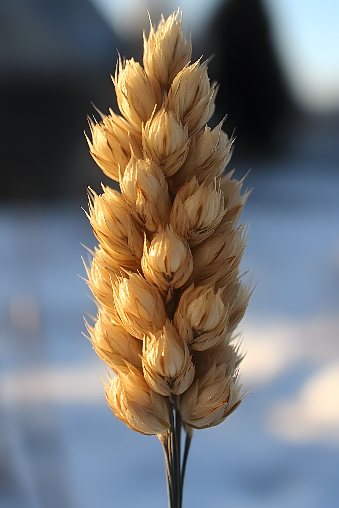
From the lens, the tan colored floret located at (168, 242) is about 11.3 centimetres away.
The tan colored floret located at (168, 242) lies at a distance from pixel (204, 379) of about 3.0 centimetres.
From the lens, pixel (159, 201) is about 11.6 centimetres away.
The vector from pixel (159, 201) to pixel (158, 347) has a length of 2.8 centimetres.
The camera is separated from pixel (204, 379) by 12.2 centimetres.
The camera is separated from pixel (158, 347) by 11.4 centimetres.
